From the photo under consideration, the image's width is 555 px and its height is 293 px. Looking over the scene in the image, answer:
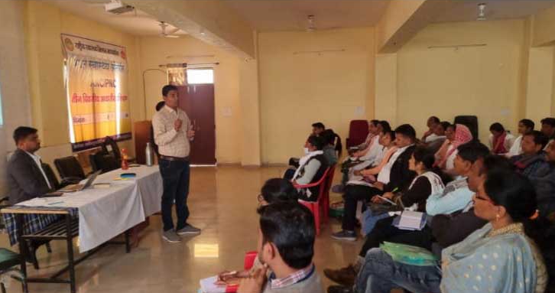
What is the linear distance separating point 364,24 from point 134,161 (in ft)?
16.2

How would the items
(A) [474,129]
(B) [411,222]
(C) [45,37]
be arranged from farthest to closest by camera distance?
(A) [474,129], (C) [45,37], (B) [411,222]

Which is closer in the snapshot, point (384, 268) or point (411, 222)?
point (384, 268)

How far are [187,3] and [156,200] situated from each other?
6.45 feet

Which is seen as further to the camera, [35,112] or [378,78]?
[378,78]

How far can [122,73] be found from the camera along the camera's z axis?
854cm

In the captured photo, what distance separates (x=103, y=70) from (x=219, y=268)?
18.2 feet

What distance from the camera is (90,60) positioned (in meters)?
7.33

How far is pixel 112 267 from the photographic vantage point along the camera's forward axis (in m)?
3.49

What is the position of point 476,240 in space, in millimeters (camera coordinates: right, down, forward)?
(853, 403, 1909)

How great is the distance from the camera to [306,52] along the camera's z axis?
864 cm

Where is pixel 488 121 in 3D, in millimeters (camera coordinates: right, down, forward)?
(3883, -464, 8249)

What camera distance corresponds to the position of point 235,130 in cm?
921

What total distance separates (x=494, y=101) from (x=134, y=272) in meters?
7.20

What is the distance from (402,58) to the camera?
27.1 ft

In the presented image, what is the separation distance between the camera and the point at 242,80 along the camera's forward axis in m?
8.67

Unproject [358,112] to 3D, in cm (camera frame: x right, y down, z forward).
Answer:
(159, -66, 871)

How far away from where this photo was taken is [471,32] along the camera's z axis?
26.3 ft

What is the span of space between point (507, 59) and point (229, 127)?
211 inches

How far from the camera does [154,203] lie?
4.34m

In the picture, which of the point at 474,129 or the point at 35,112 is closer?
the point at 35,112

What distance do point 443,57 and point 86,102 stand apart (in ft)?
20.7

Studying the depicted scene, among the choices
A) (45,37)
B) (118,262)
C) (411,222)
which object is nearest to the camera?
(411,222)
